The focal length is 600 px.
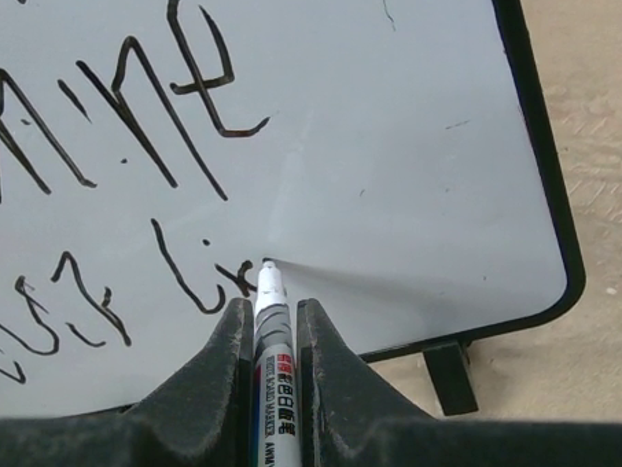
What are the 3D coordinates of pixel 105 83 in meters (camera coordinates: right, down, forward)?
(-0.057, -0.041, 0.161)

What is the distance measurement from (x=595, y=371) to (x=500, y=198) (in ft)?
0.28

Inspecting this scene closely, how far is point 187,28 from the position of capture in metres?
0.15

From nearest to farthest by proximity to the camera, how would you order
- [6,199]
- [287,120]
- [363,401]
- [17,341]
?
[363,401], [287,120], [6,199], [17,341]

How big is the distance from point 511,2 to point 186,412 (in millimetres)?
117

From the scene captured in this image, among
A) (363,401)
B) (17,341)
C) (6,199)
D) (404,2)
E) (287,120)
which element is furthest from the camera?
(17,341)

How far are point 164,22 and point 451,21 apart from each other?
0.231 feet

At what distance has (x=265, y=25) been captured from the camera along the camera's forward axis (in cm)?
14.8

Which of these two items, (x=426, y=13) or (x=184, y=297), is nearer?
(x=426, y=13)

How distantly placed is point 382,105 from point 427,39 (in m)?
0.02

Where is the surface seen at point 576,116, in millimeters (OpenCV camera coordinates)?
(113, -50, 261)

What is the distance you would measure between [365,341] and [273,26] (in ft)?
0.40

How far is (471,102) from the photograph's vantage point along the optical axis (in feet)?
0.52

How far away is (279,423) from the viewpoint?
0.332 feet

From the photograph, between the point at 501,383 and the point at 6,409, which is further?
the point at 6,409

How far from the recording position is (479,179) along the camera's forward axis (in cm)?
17.3

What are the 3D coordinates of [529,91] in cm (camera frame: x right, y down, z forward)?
(5.6, -3.6, 15.6)

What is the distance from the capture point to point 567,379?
21.8 centimetres

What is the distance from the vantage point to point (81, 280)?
21.3cm

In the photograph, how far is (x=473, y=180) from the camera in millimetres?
173

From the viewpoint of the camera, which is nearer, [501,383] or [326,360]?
[326,360]

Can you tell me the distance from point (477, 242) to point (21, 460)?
16.9 cm

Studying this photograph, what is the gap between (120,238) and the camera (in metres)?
0.20
